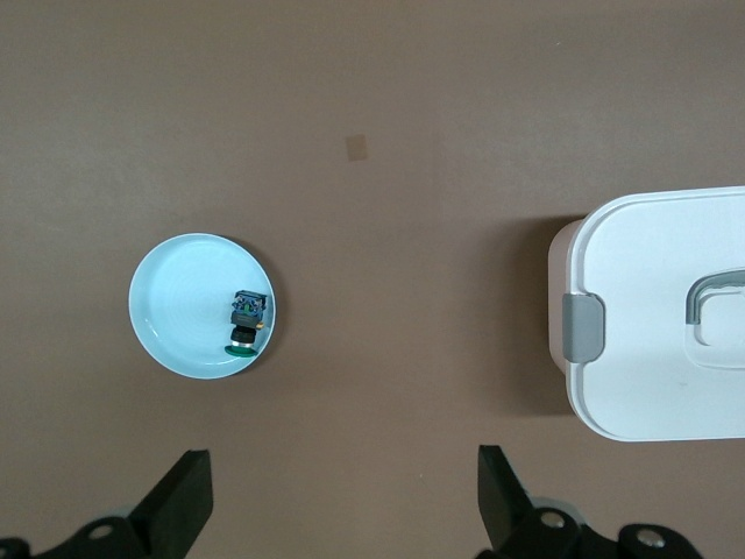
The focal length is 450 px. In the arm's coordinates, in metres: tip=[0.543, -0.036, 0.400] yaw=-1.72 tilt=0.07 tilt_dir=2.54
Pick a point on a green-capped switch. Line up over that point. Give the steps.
Green-capped switch: at (246, 320)
Going straight down, the gripper lands at: (378, 284)
Gap right in the picture ≈ -0.161 m
Gap up in the picture ≈ -0.037 m
Picture right, in the arm's axes = (cos(yaw), sin(yaw)) = (cos(-1.72), sin(-1.72)) = (-0.149, -0.989)
Picture up, in the arm's axes = (-sin(yaw), cos(yaw)) = (0.989, -0.149)
Move = gap right × picture right + gap up × picture up = -0.161 × (-0.149, -0.989) + (-0.037) × (0.989, -0.149) = (-0.013, 0.165) m
New position = tip + move = (0.543, -0.036) + (-0.013, 0.165) = (0.530, 0.129) m
Length of the move = √((-0.013)² + 0.165²) = 0.166 m
Lined up to begin with (within 0.02 m)? 0.166 ≥ 0.02, so no
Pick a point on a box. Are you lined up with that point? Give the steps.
Box: at (658, 316)
Going straight down, the gripper lands at: (378, 284)
Gap right in the picture ≈ 0.263 m
Gap up in the picture ≈ -0.010 m
Picture right, in the arm's axes = (cos(yaw), sin(yaw)) = (cos(-1.72), sin(-1.72)) = (-0.149, -0.989)
Picture up, in the arm's axes = (-sin(yaw), cos(yaw)) = (0.989, -0.149)
Move = gap right × picture right + gap up × picture up = 0.263 × (-0.149, -0.989) + (-0.010) × (0.989, -0.149) = (-0.049, -0.259) m
New position = tip + move = (0.543, -0.036) + (-0.049, -0.259) = (0.494, -0.295) m
Length of the move = √((-0.049)² + (-0.259)²) = 0.264 m
Lined up (within 0.02 m)? 0.264 ≥ 0.02, so no
